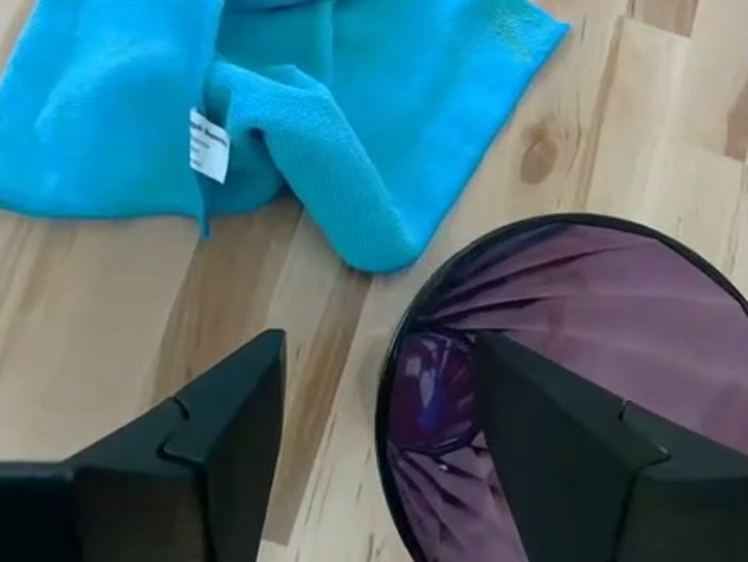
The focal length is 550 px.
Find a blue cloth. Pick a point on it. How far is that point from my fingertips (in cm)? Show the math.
Where the fingertips would meet: pixel (390, 358), depth: about 11.0 cm
Blue cloth: pixel (363, 59), depth: about 28.3 cm
Ahead = object depth - fingertip depth = 28.3 - 11.0 = 17.3 cm
Right of the fingertips: about 0.2 cm
Down from the fingertips: about -12.5 cm
Straight-line distance = sqrt(ahead^2 + right^2 + down^2) = sqrt(17.3^2 + 0.2^2 + (-12.5)^2) = 21.3 cm
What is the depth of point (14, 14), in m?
0.284
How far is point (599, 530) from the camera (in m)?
0.065
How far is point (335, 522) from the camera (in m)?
0.254
